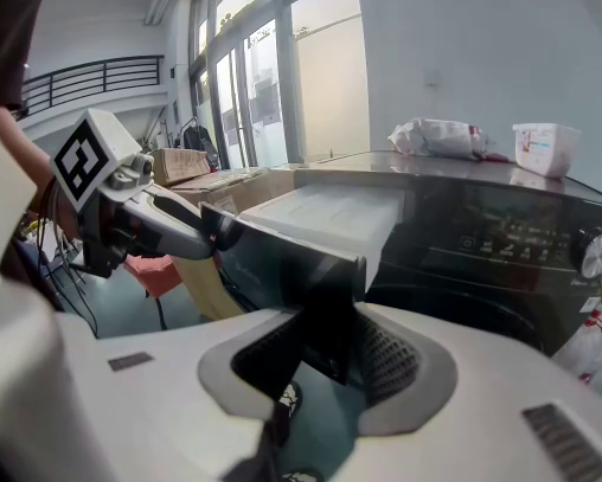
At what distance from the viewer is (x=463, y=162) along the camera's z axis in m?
0.244

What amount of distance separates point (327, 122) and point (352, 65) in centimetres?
53.8

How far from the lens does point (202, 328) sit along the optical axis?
0.248 feet

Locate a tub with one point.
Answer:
[544, 149]

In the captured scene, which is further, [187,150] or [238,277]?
[187,150]

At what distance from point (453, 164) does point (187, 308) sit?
153.7 centimetres

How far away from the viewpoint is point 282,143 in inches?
71.04

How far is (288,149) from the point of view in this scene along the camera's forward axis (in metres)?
1.744

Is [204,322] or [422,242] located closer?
[422,242]

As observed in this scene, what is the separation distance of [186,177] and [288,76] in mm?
1550

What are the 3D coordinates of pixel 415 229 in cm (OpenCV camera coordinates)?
(15.1, -1.3, 20.7)

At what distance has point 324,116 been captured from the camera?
1374mm

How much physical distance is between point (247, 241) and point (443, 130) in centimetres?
50.4

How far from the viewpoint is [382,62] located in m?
0.647

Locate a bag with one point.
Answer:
(447, 136)

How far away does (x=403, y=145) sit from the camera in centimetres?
38.0

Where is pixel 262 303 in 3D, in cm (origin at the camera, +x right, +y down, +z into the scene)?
(-3.2, 5.2, 14.8)

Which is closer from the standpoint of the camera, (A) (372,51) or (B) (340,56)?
(A) (372,51)

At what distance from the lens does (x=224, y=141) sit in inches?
97.79
